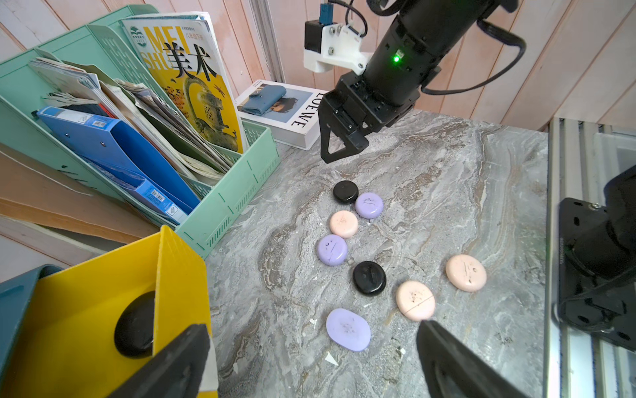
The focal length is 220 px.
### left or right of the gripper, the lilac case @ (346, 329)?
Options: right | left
right

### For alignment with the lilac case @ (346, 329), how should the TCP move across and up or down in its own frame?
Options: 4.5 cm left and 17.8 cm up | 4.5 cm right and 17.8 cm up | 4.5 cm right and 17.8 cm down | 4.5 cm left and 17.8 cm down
4.5 cm right and 17.8 cm down

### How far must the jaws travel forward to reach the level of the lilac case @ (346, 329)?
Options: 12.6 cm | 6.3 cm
12.6 cm

